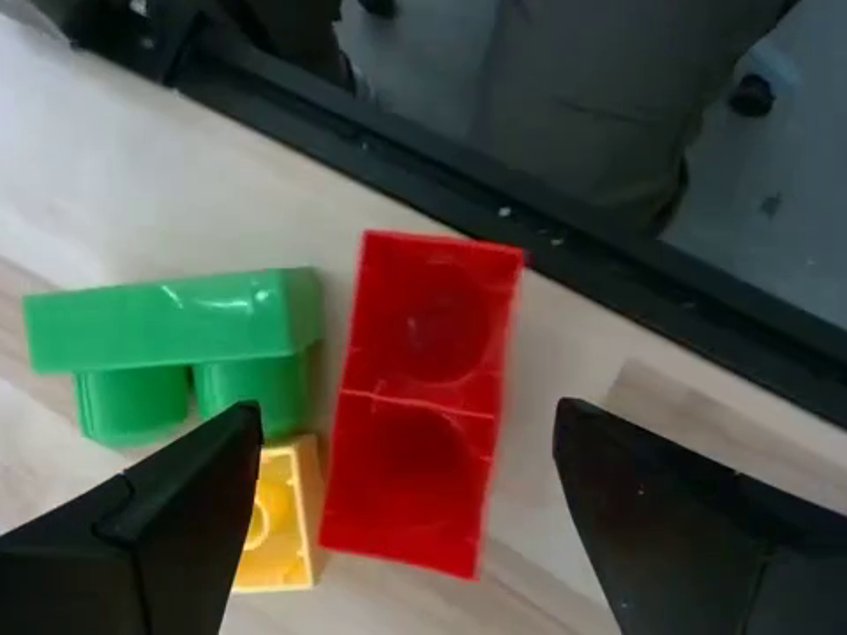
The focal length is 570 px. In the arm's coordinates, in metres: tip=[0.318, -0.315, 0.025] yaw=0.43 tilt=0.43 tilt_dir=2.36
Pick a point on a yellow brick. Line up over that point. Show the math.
Yellow brick: at (279, 561)
Where the gripper would land: (410, 423)
Error right in the picture ≈ -0.029 m
Error up in the picture ≈ -0.031 m
Picture right, in the arm's axes = (cos(yaw), sin(yaw)) = (cos(0.43), sin(0.43)) = (0.909, 0.417)
Picture up, in the arm's axes = (-sin(yaw), cos(yaw)) = (-0.417, 0.909)
Move = error right × picture right + error up × picture up = -0.029 × (0.909, 0.417) + (-0.031) × (-0.417, 0.909) = (-0.013, -0.040) m
New position = tip + move = (0.318, -0.315) + (-0.013, -0.040) = (0.305, -0.355) m
Length of the move = √((-0.013)² + (-0.040)²) = 0.042 m
Lined up before moving (within 0.02 m)? 0.042 ≥ 0.02, so no
